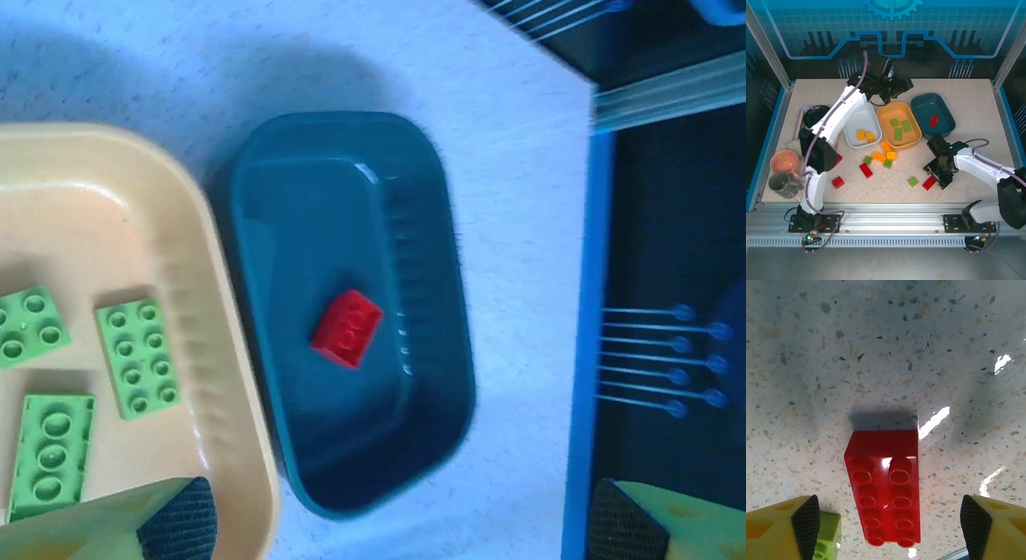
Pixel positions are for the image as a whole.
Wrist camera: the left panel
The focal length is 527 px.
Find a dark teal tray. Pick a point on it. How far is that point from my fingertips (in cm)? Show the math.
Where the fingertips would meet: pixel (402, 506), depth ≈ 9.3 cm
Dark teal tray: pixel (328, 207), depth ≈ 37.9 cm
Forward = object depth − fingertip depth = 37.9 − 9.3 = 28.6 cm
Right of the fingertips ≈ -4.9 cm
Down from the fingertips ≈ -11.1 cm
Straight-line distance = √(forward² + right² + down²) = √(28.6² + (-4.9)² + (-11.1)²) = 31.1 cm
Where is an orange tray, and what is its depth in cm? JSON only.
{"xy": [85, 220], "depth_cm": 27.7}
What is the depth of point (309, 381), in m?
0.37
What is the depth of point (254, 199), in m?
0.34
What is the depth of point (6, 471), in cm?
25.8
